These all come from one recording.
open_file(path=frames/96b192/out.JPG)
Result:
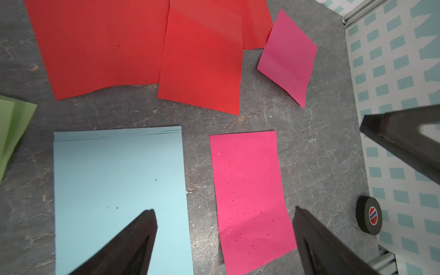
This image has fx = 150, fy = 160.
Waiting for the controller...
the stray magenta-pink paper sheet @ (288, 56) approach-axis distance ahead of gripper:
353 mm
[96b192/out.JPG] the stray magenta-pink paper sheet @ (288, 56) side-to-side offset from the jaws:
163 mm right
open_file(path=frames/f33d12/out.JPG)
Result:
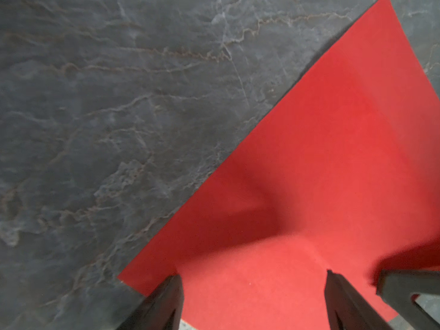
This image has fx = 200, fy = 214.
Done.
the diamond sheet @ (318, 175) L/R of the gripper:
Right
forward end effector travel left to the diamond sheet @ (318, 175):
44 mm
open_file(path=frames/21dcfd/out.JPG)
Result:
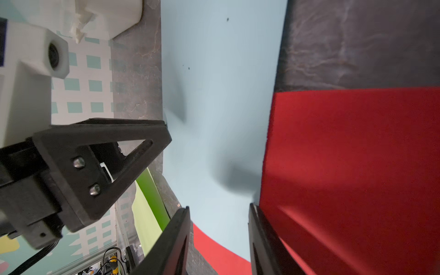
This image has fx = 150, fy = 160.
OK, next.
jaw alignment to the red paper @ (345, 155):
54 mm right and 51 mm up
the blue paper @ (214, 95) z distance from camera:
116 mm
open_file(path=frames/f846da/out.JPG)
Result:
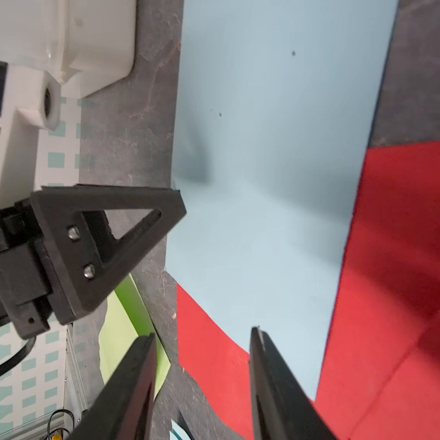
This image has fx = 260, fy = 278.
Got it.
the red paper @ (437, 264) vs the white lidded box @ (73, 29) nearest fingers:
The red paper
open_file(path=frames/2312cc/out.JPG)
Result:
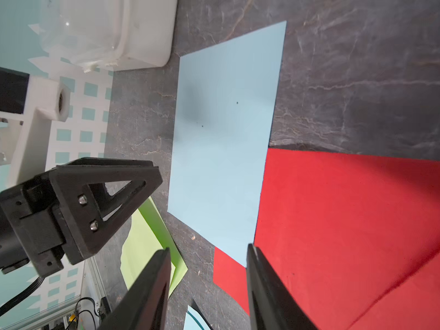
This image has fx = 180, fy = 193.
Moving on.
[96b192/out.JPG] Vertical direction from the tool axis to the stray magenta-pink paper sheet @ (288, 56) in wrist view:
Up
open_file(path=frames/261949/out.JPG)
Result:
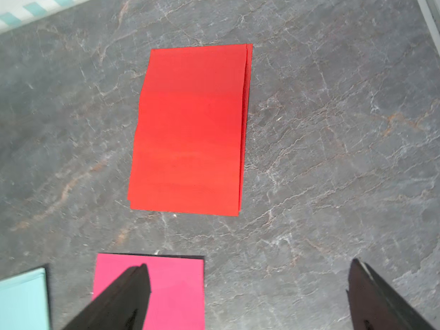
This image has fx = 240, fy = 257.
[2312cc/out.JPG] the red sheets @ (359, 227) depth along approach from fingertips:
28 mm
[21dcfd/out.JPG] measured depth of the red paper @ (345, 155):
65 mm
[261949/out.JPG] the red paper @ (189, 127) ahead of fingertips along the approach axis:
239 mm
